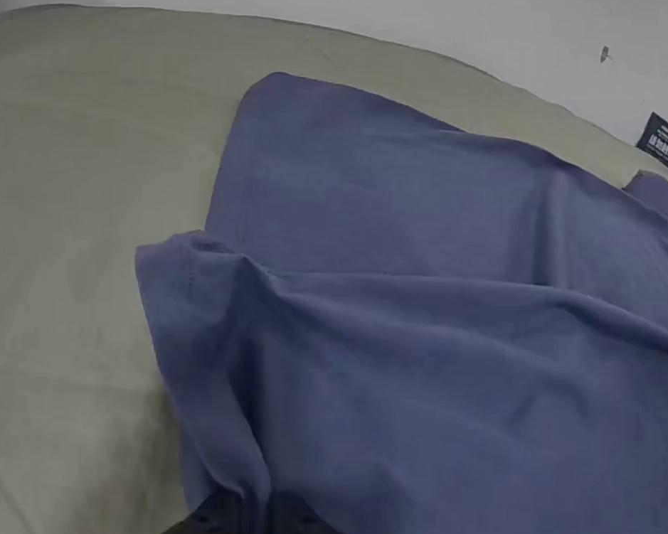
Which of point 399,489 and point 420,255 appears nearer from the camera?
point 399,489

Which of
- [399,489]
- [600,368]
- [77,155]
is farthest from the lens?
[77,155]

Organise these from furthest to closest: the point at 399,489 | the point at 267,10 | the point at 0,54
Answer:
the point at 267,10 → the point at 0,54 → the point at 399,489

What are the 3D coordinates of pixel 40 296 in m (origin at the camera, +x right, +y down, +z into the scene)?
(-0.122, 0.009, 0.139)

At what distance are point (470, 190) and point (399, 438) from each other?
0.630ft

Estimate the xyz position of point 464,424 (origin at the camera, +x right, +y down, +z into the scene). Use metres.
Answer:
(0.051, 0.057, 0.141)

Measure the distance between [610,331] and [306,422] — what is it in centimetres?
17.6

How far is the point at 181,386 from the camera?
0.408 ft

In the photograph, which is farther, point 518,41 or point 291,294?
point 518,41

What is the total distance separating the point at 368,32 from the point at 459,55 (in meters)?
0.213

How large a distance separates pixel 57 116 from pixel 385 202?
0.825 feet

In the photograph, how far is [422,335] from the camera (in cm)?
15.8

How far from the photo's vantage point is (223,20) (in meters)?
0.657

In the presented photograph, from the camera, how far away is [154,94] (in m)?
0.300

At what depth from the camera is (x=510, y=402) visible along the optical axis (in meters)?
0.152

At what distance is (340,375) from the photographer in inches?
5.57

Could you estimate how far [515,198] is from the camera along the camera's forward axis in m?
0.278

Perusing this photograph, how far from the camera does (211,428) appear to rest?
11.4cm

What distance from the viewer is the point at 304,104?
30.2cm

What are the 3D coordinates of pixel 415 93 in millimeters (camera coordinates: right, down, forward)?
(104, -212, 467)

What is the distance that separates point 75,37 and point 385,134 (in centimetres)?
48.5

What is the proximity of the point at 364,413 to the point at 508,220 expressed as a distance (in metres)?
0.179

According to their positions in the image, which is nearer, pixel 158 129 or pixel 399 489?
pixel 399 489
